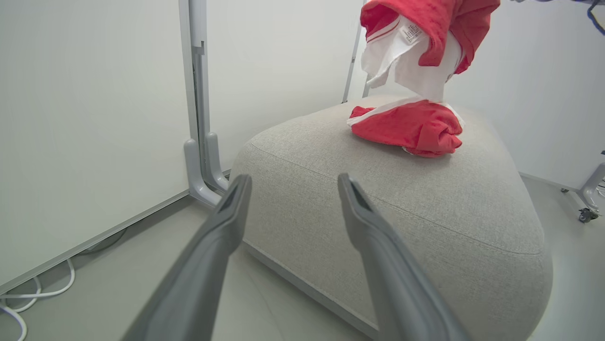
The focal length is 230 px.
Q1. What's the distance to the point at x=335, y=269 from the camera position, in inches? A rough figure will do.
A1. It's about 15 in away.

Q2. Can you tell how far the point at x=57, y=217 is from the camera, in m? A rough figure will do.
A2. That's 0.45 m.

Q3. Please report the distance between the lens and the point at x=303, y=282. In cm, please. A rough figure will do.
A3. Approximately 46 cm.

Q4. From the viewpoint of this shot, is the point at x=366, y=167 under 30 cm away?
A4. No

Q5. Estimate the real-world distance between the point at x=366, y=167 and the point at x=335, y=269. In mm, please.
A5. Roughly 179 mm.

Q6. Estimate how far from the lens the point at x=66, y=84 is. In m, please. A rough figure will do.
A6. That's 0.40 m.

